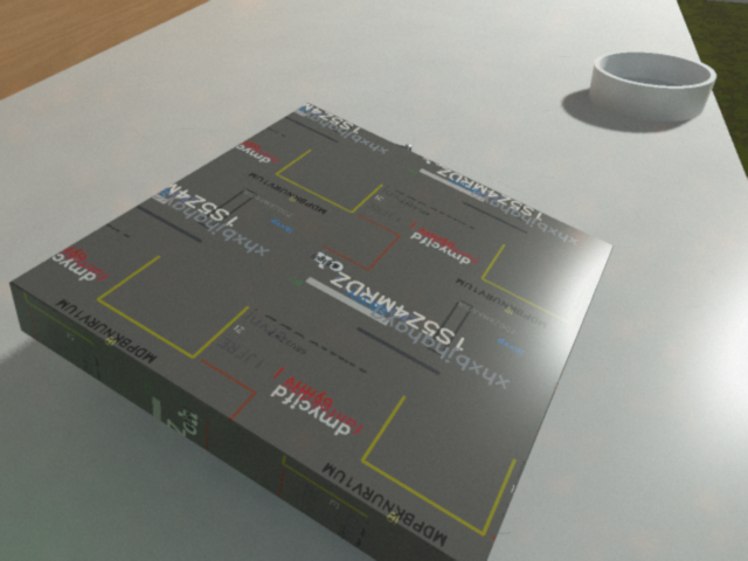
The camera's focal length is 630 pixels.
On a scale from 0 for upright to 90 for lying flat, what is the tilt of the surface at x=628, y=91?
1 degree.

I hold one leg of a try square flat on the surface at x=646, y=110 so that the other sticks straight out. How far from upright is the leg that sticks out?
87 degrees.

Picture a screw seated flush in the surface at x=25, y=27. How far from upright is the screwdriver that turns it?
90 degrees.

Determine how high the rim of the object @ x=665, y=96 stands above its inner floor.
2.1 centimetres.

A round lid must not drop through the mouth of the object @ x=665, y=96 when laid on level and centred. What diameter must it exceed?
8.0 centimetres.

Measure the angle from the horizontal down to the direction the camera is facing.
37 degrees.

